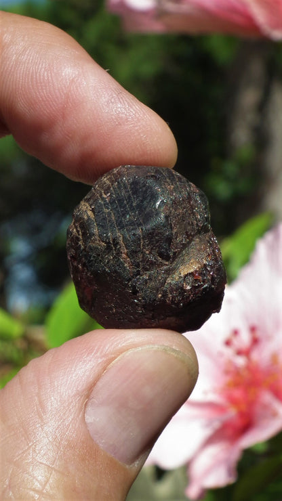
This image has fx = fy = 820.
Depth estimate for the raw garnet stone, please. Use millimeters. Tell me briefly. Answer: Roughly 121 millimeters.
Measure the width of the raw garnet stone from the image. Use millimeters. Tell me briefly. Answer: 26 millimeters or so.
